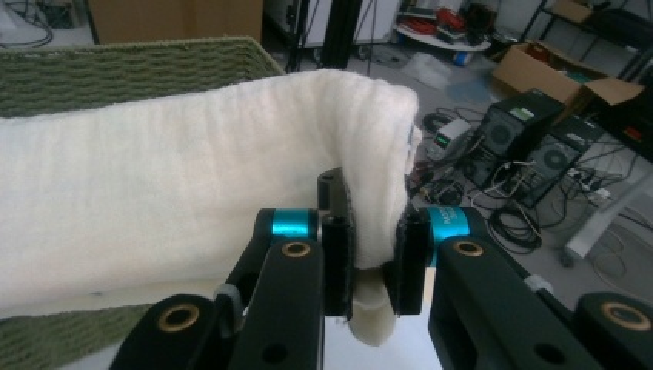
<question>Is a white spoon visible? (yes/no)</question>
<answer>No.</answer>
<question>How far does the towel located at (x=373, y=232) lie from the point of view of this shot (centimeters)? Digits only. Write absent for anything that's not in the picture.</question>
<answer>8.7</answer>
